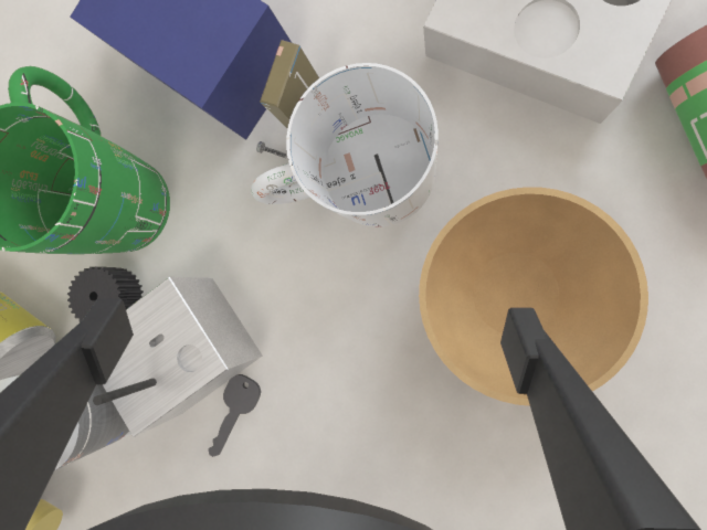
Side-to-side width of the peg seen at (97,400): 0.2 in
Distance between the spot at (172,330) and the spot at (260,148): 4.8 in
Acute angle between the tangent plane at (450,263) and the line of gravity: 33°
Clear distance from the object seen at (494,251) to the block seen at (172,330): 4.1 in
